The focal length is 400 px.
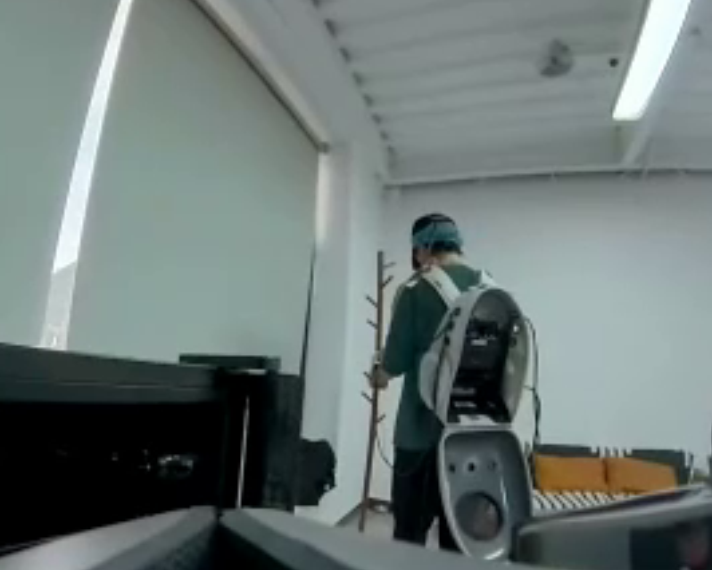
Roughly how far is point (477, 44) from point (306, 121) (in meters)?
1.112

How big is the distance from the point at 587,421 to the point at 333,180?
253.8cm

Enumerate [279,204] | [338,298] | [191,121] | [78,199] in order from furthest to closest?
[338,298] → [279,204] → [191,121] → [78,199]

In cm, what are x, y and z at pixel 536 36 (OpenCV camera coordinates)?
(109.0, -138.4, 218.9)

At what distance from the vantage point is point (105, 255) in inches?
38.96

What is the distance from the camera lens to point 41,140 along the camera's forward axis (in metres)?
0.791

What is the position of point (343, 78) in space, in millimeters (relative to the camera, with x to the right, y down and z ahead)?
(-22, -1267, 2427)

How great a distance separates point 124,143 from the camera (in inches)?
42.17

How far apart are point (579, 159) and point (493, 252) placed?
3.379ft

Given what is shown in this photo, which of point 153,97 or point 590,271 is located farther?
point 590,271

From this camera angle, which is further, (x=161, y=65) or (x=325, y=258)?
(x=325, y=258)

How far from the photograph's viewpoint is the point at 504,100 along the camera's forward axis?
2.797 meters

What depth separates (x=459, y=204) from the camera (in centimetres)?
354.2

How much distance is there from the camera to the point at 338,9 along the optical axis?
1.993 metres

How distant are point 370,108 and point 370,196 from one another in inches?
25.79

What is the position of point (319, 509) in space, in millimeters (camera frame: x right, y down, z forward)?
(-147, 1291, 2153)

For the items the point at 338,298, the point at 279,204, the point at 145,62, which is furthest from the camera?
the point at 338,298

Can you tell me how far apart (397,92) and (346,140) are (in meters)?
0.474

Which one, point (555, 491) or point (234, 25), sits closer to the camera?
point (234, 25)

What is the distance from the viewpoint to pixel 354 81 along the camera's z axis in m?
2.596

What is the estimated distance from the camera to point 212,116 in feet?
5.055

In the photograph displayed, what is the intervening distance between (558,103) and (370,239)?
1.647 metres

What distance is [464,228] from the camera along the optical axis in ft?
11.446
